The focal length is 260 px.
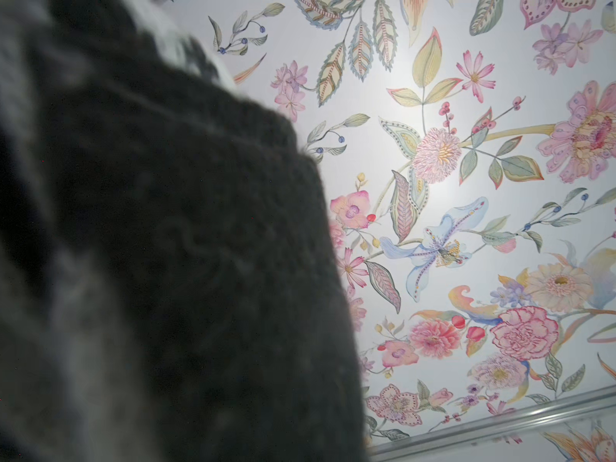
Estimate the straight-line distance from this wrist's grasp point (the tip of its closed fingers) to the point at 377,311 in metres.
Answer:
0.62

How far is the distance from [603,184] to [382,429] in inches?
28.93

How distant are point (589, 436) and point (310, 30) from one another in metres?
1.08

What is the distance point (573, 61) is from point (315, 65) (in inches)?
17.68

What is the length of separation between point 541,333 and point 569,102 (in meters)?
0.50

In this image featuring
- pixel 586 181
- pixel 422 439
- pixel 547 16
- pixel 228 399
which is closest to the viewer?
pixel 228 399

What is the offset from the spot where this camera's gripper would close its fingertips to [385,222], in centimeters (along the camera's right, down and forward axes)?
(17.4, -6.7, 48.6)

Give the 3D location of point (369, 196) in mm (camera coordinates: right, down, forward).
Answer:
(133, -70, 563)

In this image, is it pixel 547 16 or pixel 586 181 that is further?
pixel 586 181

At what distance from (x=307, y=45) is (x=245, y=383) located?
539 millimetres

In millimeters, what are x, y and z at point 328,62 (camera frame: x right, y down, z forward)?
(37, -292, 473)

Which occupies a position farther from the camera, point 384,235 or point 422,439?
point 422,439

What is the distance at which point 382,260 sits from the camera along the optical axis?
61.8 cm

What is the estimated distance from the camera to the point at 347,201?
0.57 metres

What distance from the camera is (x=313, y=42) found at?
18.23 inches

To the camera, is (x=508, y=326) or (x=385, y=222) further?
(x=508, y=326)

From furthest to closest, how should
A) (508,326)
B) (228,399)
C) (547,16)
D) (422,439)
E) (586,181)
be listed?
1. (422,439)
2. (508,326)
3. (586,181)
4. (547,16)
5. (228,399)

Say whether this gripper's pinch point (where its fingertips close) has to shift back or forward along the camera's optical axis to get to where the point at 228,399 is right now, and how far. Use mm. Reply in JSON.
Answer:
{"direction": "back", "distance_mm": 48}

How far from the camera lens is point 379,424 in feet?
0.23

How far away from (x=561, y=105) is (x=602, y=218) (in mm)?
250

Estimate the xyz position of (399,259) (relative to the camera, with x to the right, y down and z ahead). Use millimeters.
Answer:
(214, 62, 613)

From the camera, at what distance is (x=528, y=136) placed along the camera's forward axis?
49.3cm

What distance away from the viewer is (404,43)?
45.5 centimetres

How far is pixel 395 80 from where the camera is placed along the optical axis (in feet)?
1.56

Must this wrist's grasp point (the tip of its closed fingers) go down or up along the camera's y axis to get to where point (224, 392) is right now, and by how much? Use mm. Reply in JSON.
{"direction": "up", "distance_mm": 20}

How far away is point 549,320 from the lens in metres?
0.63

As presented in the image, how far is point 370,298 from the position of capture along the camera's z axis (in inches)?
25.99
